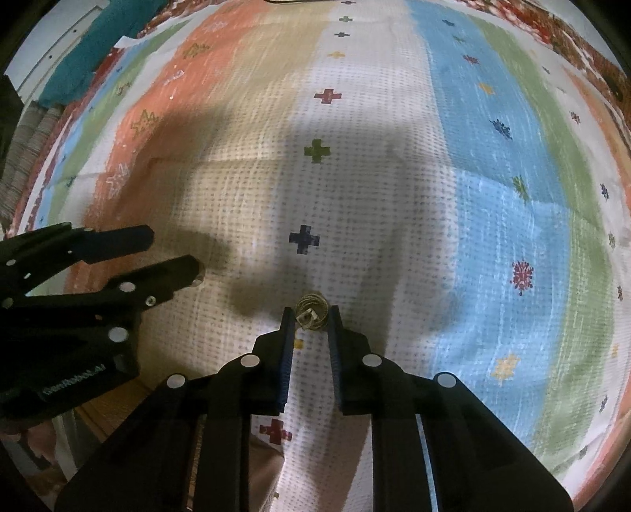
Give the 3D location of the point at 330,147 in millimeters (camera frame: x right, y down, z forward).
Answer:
(10, -69, 140)

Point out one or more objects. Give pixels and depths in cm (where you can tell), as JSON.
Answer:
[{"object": "teal cloth", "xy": [79, 51]}, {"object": "small stone", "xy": [311, 310], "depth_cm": 12.2}]

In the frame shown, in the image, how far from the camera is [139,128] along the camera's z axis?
0.175 metres

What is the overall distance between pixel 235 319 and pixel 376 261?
0.084 m

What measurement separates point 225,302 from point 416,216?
11.7cm

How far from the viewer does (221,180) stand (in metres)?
0.147

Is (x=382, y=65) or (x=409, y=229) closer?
(x=409, y=229)

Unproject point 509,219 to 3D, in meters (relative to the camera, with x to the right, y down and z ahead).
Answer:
(0.123, -0.024, 0.115)

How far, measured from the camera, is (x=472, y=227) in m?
0.117

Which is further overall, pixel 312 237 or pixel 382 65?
pixel 382 65

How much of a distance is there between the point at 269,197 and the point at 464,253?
117mm

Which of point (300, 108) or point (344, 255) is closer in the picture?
point (344, 255)

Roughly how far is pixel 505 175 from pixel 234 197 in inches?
7.18

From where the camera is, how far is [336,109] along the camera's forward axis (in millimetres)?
146

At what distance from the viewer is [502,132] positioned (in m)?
0.128

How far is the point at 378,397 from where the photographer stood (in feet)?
0.209

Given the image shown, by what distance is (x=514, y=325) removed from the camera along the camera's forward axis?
0.105m

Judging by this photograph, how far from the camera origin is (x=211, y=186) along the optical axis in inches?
5.80
